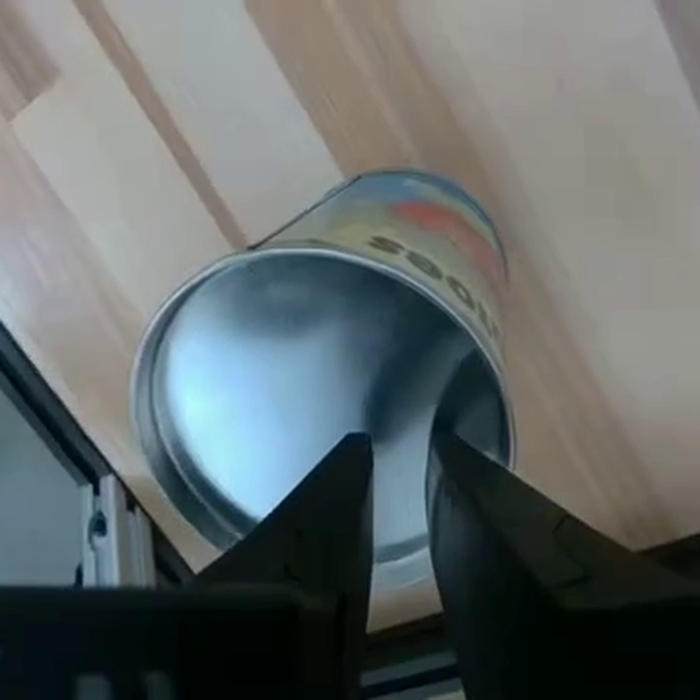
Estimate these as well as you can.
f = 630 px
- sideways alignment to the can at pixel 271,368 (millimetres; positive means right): -24
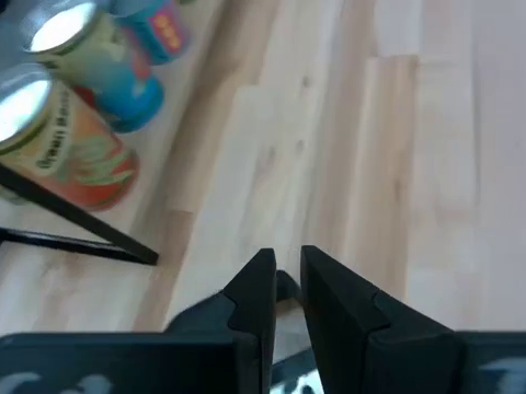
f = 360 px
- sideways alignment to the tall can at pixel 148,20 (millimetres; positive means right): -107
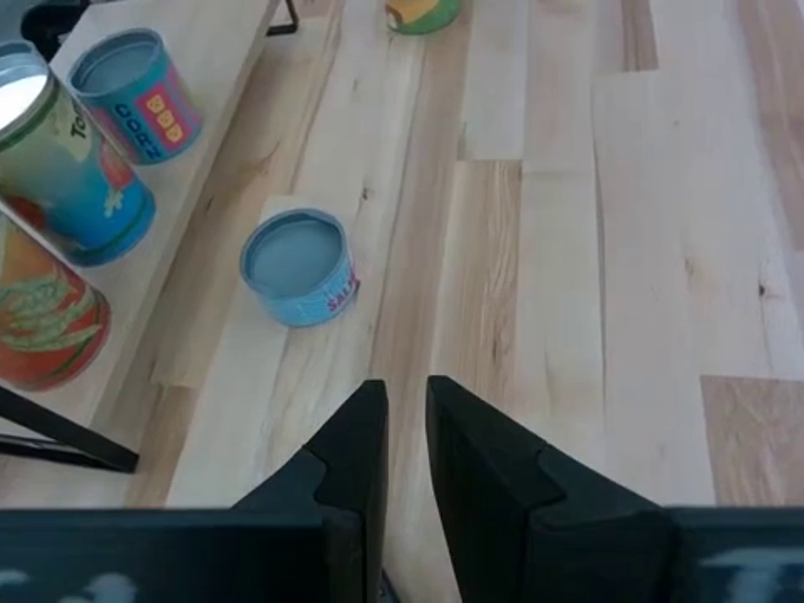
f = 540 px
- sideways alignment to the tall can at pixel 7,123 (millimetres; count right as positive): -173
